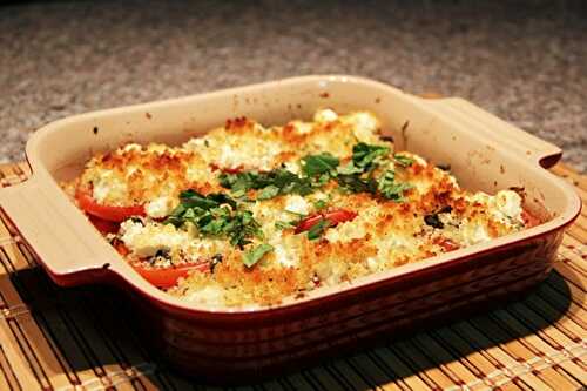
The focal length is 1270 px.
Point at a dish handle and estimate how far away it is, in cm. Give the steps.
Position in the image: (498, 130)
Endpoints: (426, 96), (558, 160)
Apparent size = √((558 − 426)² + (160 − 96)²) = 147 px
Actual size ≈ 7.6 cm
Depth = focal length × actual size ÷ apparent size = 1270 × 7.6 ÷ 147 = 65.7 cm
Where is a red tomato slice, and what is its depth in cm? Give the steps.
Position in the image: (169, 274)
Endpoints: (142, 276), (209, 268)
Apparent size = √((209 − 142)² + (276 − 268)²) = 67 px
Actual size ≈ 3.0 cm
Depth = focal length × actual size ÷ apparent size = 1270 × 3.0 ÷ 67 = 56.9 cm
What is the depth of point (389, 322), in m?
0.542
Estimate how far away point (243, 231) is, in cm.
58.2
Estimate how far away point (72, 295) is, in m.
0.574
